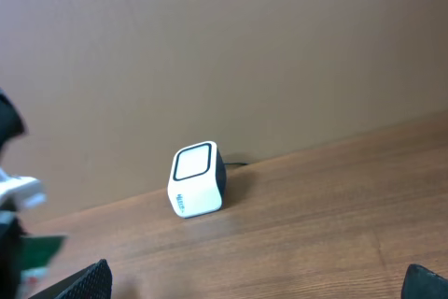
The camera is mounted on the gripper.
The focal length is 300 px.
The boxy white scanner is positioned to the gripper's left.
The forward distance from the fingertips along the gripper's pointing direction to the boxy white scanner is 39.4 centimetres.
